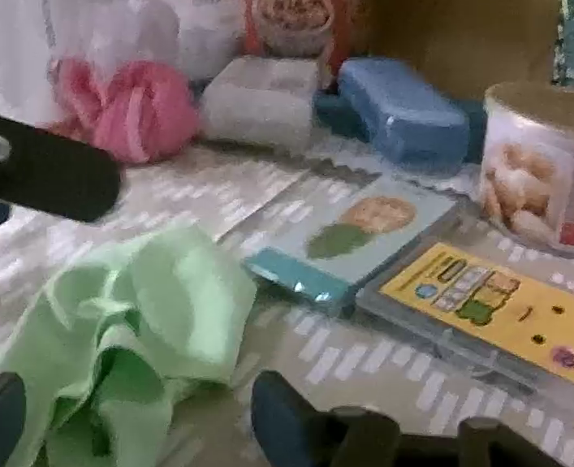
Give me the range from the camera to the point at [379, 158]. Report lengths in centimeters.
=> 33.5 centimeters, roughly.
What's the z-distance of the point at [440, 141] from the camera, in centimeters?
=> Approximately 30.4 centimeters.
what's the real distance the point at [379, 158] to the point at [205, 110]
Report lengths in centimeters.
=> They're about 10.3 centimeters apart.
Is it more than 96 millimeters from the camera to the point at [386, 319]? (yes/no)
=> Yes.
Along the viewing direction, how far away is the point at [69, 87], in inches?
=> The depth is 12.0 inches.
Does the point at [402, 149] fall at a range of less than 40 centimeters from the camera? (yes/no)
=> Yes.
